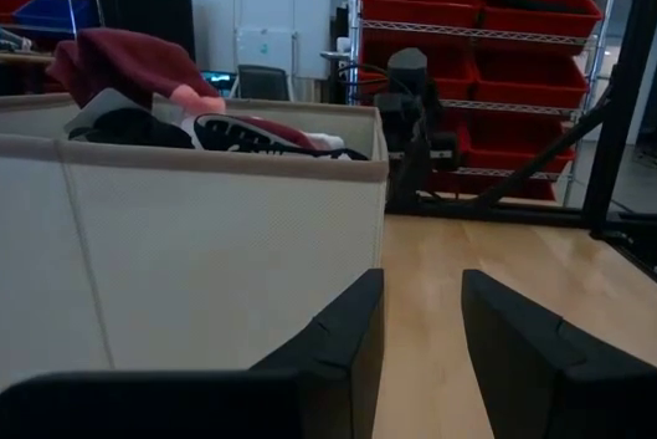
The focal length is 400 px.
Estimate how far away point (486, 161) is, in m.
1.935
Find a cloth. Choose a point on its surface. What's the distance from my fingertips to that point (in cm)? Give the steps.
Where the fingertips would meet: pixel (427, 290), depth ≈ 11.0 cm
Cloth: pixel (123, 60), depth ≈ 26.6 cm
Ahead = object depth - fingertip depth = 26.6 - 11.0 = 15.6 cm
Right of the fingertips ≈ -18.9 cm
Down from the fingertips ≈ -12.6 cm
Total distance = √(ahead² + right² + down²) = √(15.6² + (-18.9)² + (-12.6)²) = 27.6 cm
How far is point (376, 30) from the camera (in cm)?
110.1
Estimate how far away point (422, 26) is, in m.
1.093
